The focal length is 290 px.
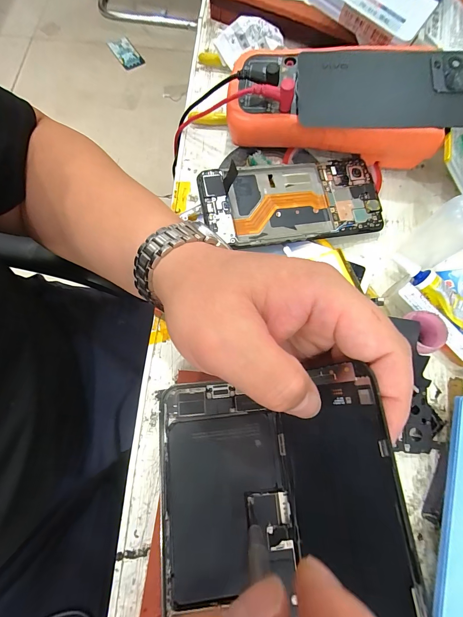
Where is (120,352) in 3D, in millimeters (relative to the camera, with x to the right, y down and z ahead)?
(-146, 59, 384)

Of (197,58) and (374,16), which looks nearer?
(374,16)

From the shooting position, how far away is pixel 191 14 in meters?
1.436

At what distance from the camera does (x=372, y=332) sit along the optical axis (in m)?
0.120

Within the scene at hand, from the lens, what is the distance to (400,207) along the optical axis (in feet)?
0.892

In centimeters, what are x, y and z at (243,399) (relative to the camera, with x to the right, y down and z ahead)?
(0.7, 5.8, 18.4)

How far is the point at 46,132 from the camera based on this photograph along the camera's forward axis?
260 mm

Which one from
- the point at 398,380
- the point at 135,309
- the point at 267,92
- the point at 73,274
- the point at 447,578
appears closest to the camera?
the point at 398,380

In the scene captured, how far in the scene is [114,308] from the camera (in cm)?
41.4

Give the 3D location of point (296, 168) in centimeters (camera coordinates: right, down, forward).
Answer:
(5.7, -12.2, 25.5)

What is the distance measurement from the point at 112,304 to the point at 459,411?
1.324 feet

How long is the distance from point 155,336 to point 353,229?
0.616 ft

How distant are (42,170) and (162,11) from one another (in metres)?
1.755

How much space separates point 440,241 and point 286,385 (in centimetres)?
18.9

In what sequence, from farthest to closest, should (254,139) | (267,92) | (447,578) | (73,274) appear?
(73,274), (254,139), (267,92), (447,578)

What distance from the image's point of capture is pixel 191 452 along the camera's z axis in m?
0.175

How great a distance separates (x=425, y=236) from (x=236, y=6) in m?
0.320

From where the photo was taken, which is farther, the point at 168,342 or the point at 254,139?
the point at 254,139

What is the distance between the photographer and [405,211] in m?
0.271

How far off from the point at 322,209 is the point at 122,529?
0.928ft

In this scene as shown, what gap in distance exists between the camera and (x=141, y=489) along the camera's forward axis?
20.3cm

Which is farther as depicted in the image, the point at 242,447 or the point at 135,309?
the point at 135,309

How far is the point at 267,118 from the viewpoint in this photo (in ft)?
0.807
